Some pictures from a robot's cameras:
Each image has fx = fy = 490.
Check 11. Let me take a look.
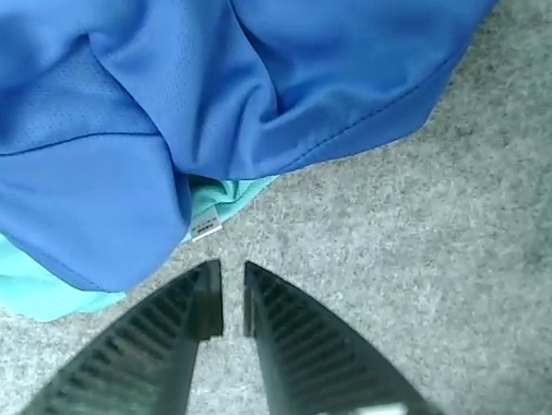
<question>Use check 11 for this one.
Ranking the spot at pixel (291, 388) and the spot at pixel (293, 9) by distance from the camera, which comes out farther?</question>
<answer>spot at pixel (293, 9)</answer>
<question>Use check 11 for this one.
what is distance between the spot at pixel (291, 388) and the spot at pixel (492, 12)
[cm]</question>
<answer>16.9</answer>
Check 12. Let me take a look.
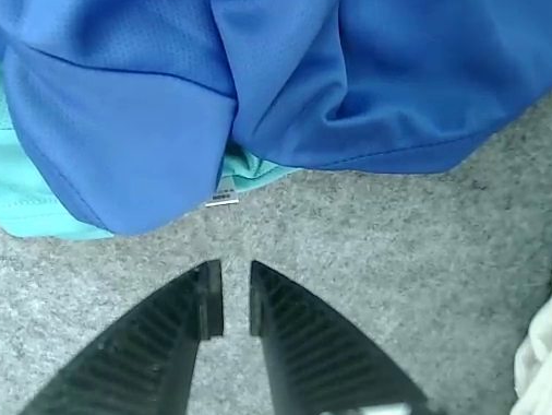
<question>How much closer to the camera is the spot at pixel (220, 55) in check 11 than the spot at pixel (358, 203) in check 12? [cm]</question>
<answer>6.0</answer>
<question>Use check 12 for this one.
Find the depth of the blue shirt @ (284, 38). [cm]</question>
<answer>13.8</answer>
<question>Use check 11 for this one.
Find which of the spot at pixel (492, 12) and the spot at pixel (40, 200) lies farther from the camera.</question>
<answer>spot at pixel (492, 12)</answer>
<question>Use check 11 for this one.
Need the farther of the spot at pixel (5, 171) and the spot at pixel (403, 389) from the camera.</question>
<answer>spot at pixel (5, 171)</answer>
